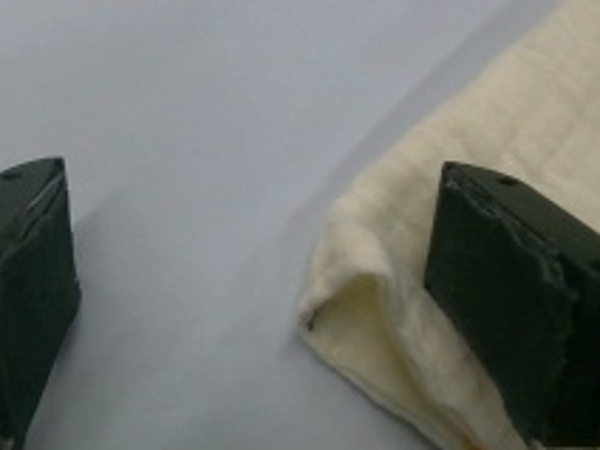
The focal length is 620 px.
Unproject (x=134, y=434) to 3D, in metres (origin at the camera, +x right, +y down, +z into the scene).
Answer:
(-0.026, 0.033, 0.093)

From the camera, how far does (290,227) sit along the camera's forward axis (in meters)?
0.116

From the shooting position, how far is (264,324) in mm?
99

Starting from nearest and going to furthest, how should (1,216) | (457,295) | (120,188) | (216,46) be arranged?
(1,216) → (457,295) → (120,188) → (216,46)

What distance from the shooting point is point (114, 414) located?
9.4cm

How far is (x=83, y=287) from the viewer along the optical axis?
104mm

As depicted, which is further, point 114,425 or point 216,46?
point 216,46

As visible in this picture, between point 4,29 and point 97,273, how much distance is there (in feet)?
0.204

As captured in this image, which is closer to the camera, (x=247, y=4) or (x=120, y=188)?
(x=120, y=188)

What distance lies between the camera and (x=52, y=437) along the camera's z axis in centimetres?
9.0

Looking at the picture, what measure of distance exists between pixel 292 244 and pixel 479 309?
1.37 inches

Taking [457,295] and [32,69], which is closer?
[457,295]

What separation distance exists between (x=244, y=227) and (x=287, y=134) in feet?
0.080

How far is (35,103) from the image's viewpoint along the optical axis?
0.119m

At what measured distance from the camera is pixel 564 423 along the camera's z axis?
0.074 meters

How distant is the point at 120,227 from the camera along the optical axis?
0.111 metres

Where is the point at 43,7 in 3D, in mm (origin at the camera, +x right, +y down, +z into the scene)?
(-58, -49, 131)

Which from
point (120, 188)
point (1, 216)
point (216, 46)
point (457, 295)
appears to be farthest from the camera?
point (216, 46)

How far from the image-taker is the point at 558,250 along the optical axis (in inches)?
2.92

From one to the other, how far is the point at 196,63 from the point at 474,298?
7.8cm

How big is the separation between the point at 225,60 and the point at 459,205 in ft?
0.218

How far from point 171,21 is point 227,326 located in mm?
73

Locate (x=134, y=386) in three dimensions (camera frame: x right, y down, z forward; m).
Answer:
(-0.027, 0.026, 0.097)
